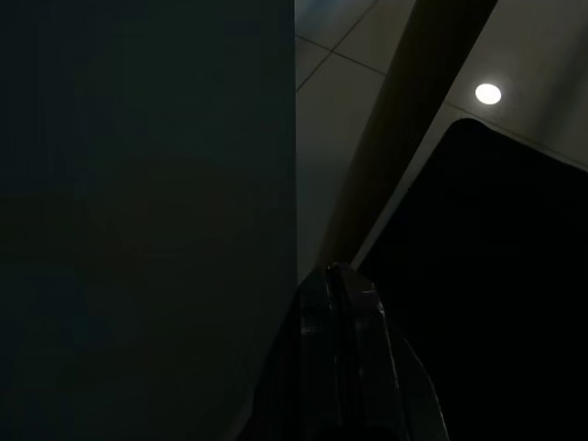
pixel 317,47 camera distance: 108 centimeters.
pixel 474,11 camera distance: 30 centimeters.
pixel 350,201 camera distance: 47 centimeters.
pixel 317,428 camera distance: 7 centimeters.
